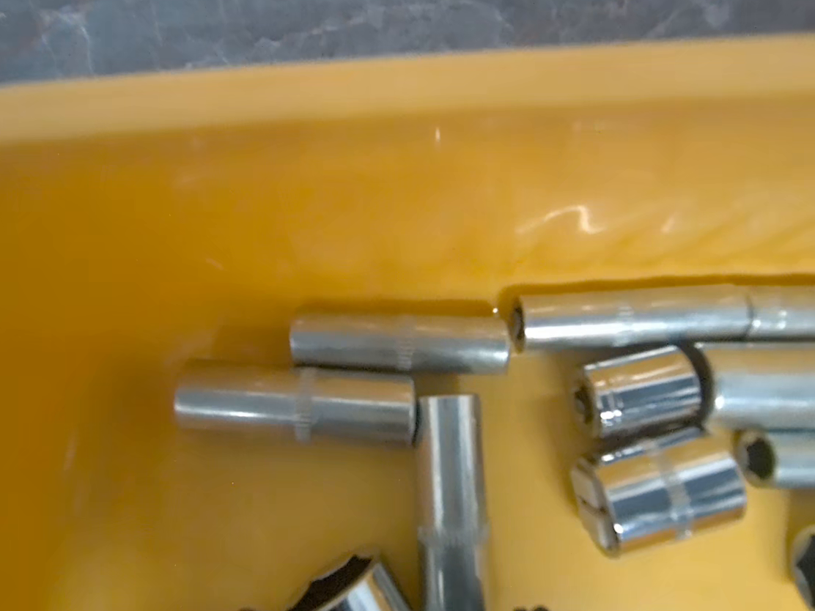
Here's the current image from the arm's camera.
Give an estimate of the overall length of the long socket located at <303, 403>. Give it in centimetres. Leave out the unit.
4.8

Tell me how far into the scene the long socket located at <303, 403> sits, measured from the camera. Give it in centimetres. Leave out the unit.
9.9

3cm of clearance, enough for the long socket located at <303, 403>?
yes

